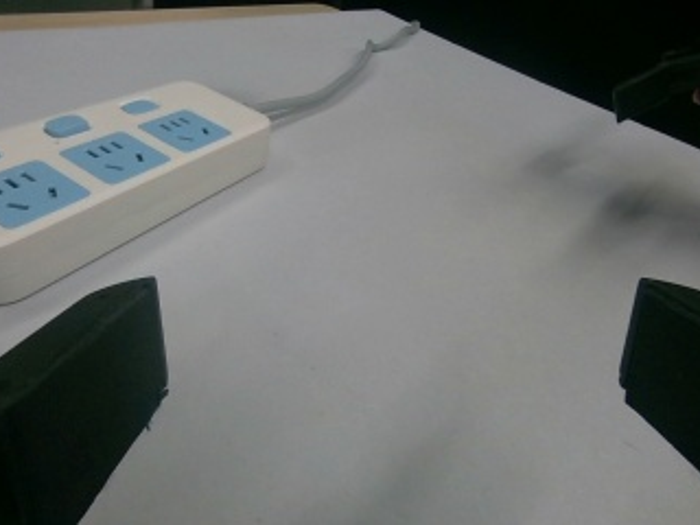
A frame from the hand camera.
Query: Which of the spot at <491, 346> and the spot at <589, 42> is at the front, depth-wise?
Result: the spot at <491, 346>
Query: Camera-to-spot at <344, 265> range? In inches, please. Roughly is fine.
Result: 9in
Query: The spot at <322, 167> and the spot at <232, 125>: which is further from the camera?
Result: the spot at <322, 167>
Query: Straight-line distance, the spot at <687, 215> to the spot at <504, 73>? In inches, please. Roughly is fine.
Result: 10in
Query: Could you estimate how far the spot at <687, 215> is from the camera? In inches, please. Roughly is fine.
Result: 15in
